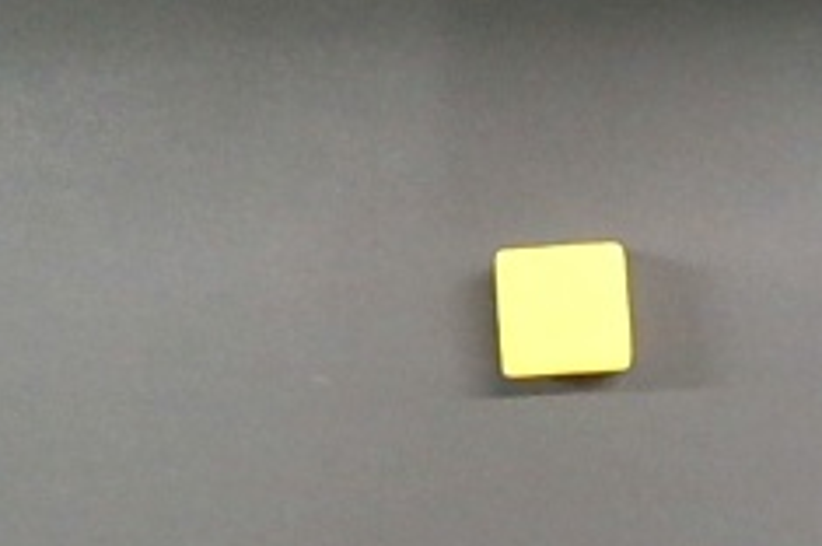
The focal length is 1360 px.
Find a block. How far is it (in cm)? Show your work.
Position in the image: (564, 292)
Opposite edges: (559, 247), (567, 376)
Span in the image = sqrt((567 - 559)**2 + (376 - 247)**2) = 129 px
Actual span ~ 5.0 cm
Depth = focal length * actual span / span in the image = 1360 * 5.0 / 129 = 52.7 cm
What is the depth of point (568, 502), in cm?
57.4
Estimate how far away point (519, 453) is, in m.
0.574
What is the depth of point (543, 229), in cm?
57.0
